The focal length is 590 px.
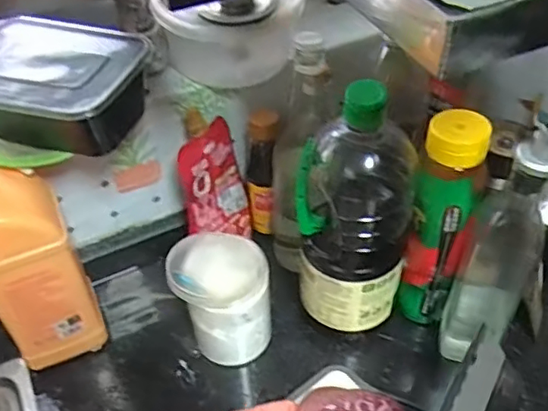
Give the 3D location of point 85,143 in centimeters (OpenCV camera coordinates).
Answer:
(-16.3, -5.4, 51.2)

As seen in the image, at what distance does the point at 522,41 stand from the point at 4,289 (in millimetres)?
463

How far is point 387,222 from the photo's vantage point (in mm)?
531

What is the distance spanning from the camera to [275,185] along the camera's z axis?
0.64 metres

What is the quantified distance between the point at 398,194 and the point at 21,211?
342mm

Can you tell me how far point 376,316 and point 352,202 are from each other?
0.15 metres

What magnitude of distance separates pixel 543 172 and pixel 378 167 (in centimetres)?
13.3

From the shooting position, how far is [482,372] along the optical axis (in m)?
0.46

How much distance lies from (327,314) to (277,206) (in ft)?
0.44

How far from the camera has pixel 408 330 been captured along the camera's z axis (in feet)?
2.11

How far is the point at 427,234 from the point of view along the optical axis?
0.55 meters

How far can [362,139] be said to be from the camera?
480mm

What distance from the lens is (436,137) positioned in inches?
20.20

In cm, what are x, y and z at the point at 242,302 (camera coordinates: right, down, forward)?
(-3.0, 9.2, 55.6)

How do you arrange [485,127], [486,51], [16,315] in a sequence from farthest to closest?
[16,315]
[485,127]
[486,51]

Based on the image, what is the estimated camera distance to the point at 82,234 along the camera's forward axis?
67.1 centimetres

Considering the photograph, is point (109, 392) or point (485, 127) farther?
point (109, 392)

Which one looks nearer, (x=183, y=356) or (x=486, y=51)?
(x=486, y=51)

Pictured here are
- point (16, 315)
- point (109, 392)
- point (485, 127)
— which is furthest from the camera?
point (109, 392)

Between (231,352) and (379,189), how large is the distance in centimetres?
23.0

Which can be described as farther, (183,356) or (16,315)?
(183,356)

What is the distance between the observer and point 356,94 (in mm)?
456

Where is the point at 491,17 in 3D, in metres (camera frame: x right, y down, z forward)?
(0.091, -0.079, 0.242)
